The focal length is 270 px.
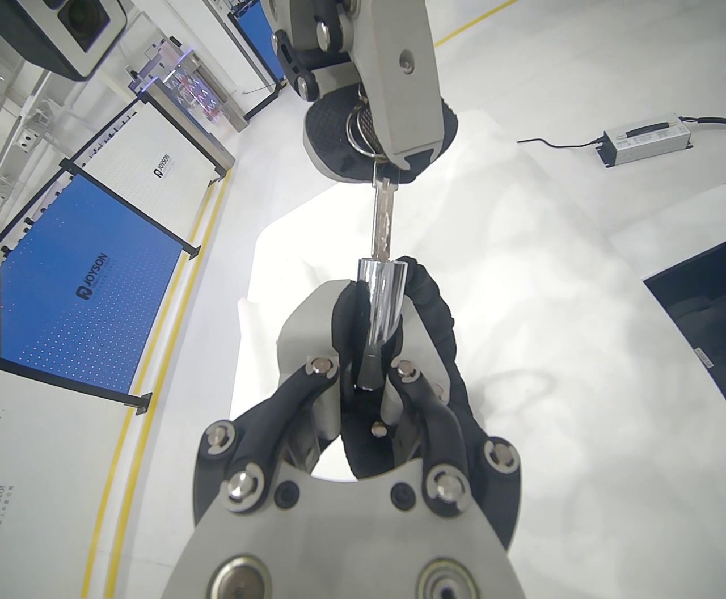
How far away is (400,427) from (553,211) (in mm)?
397

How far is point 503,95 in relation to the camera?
148.6cm

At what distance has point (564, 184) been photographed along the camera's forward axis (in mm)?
1037

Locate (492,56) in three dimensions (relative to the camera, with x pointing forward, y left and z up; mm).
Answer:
(1735, -991, 1701)

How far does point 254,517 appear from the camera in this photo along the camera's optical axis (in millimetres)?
56

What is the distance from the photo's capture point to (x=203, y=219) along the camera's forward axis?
3.144 meters

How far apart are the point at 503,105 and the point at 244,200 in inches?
91.55

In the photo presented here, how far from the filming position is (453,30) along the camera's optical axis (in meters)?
2.226

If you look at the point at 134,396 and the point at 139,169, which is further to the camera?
the point at 139,169

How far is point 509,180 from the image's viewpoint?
404 millimetres

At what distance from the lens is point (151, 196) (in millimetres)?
2504

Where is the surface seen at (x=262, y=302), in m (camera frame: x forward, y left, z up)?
(0.557, 0.174, 0.005)

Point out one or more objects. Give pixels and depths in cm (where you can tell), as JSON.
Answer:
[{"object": "key blade", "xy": [382, 219], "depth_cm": 10.6}, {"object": "grey power brick", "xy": [647, 137]}, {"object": "chrome cylinder", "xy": [382, 303], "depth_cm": 9.9}]

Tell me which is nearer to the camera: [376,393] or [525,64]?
[376,393]

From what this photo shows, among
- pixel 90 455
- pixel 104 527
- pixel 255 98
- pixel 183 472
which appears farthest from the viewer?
pixel 255 98

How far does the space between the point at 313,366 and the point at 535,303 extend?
0.321 meters

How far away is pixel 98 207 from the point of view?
2.020 metres

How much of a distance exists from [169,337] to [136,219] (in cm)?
109.2
